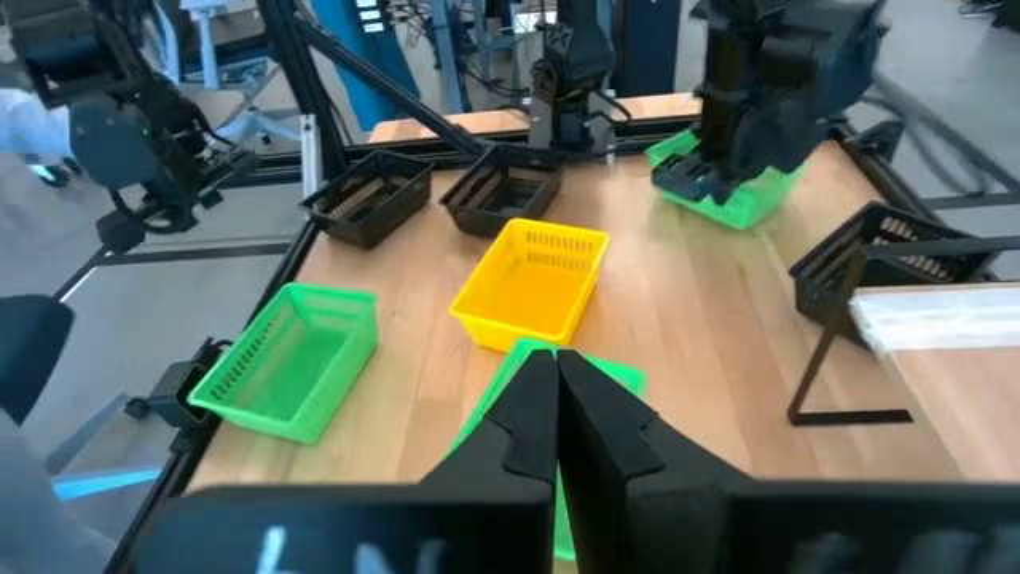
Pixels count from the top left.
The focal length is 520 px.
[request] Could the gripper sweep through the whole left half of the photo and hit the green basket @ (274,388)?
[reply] Yes.
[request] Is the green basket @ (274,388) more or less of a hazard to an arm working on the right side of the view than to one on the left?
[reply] Less.
